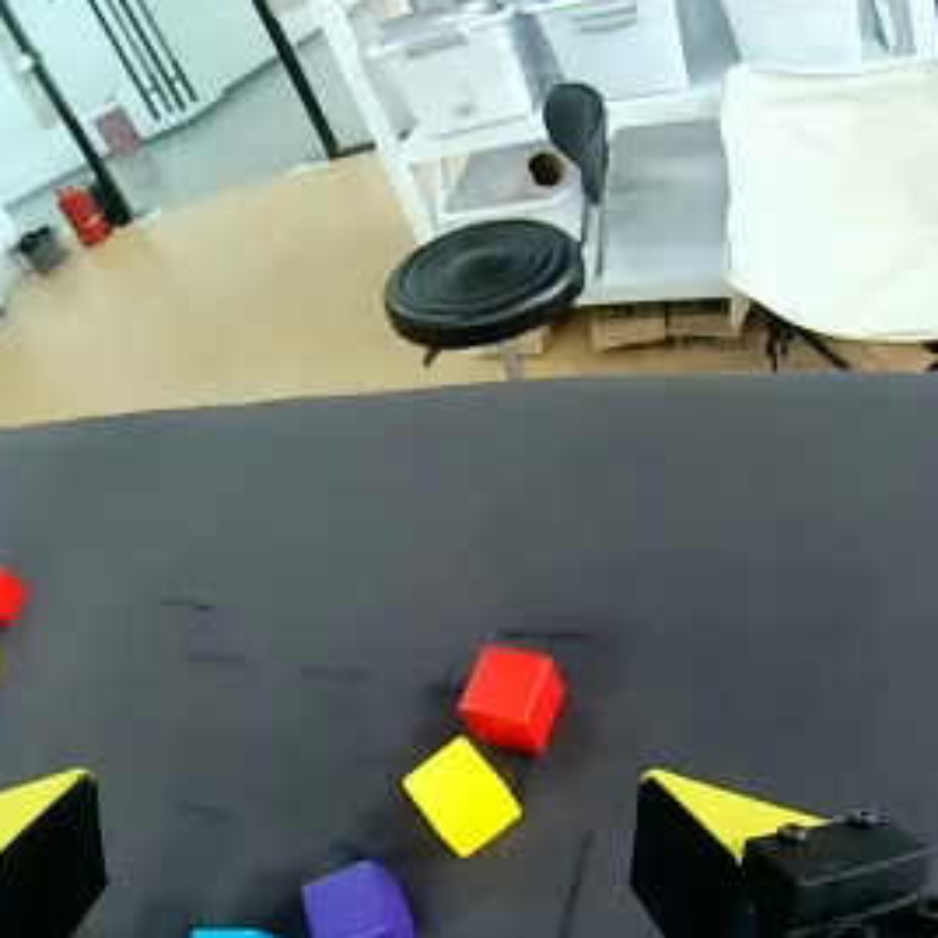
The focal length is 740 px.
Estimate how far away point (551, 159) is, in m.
1.32
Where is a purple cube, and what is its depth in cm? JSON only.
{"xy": [358, 915], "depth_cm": 23.7}
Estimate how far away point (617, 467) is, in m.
0.38
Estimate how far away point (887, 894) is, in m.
0.06
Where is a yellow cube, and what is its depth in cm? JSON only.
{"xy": [467, 803], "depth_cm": 25.7}
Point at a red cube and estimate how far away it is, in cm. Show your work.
Position in the image: (516, 691)
Edges: (470, 682), (556, 713)
Size in pixels = √((556 − 470)² + (713 − 682)²) = 91 px
True size ≈ 3.6 cm
Depth = focal length × true size ÷ size in pixels = 740 × 3.6 ÷ 91 = 29.3 cm
